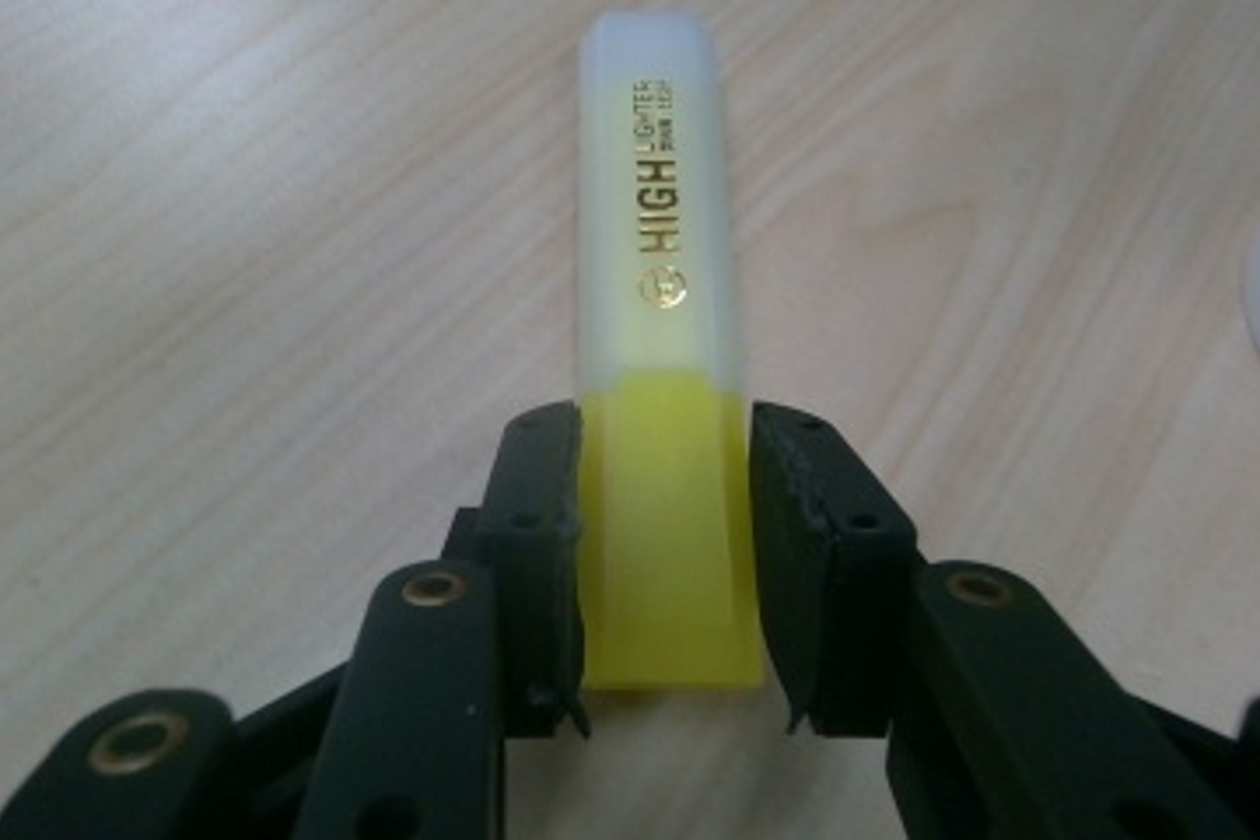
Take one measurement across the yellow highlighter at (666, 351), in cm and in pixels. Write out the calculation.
Physical span ≈ 2.0 cm
Opposite edges: (580, 357), (734, 347)
Span in the image = √((734 - 580)² + (357 - 347)²) = 154 px
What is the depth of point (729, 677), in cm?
8.8
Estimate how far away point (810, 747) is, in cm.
10.0
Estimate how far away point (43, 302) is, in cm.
12.4
